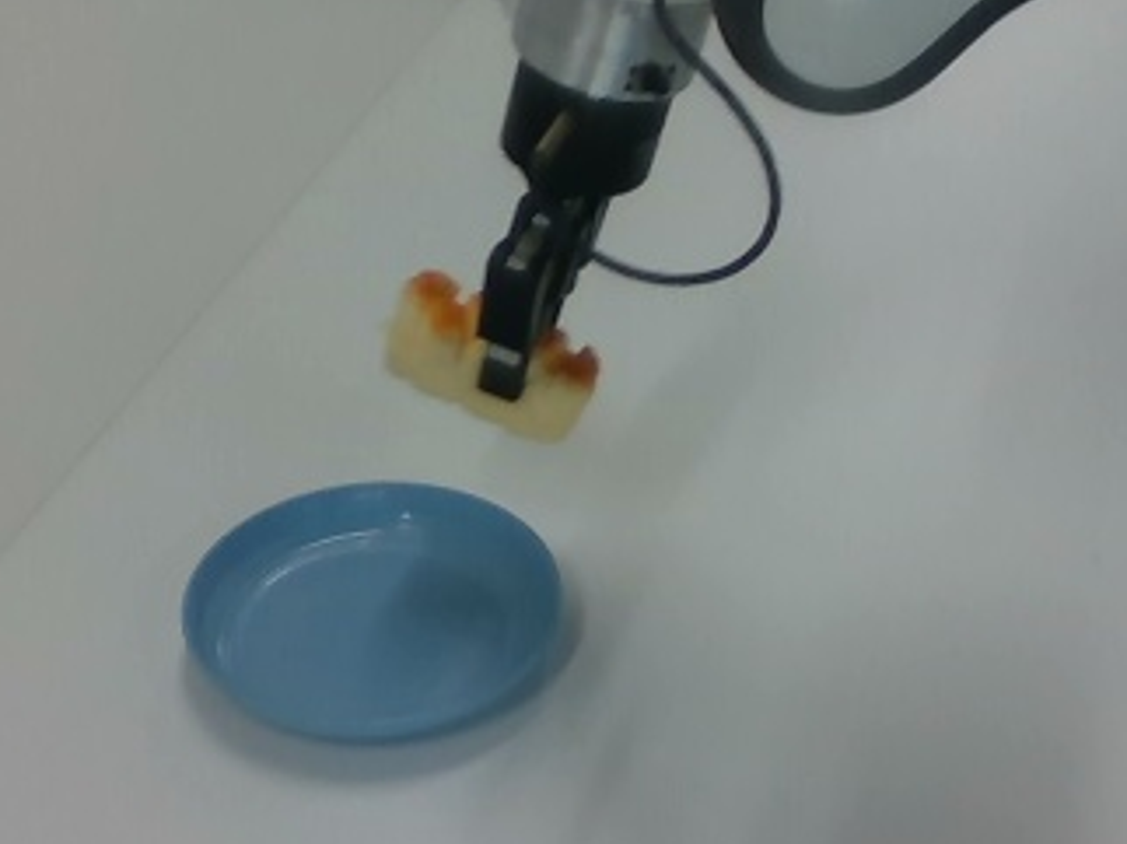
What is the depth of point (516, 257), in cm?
98.4
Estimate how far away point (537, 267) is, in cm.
98.1
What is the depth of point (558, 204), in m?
0.991
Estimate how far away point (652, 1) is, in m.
0.921
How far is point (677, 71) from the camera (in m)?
0.953
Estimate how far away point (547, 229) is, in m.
0.999
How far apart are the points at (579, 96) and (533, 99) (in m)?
0.029
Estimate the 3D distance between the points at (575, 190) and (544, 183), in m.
0.015
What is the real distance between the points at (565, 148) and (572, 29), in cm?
6.0
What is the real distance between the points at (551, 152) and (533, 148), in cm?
0.9
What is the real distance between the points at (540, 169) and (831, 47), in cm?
19.4
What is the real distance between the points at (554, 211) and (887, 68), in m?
0.206
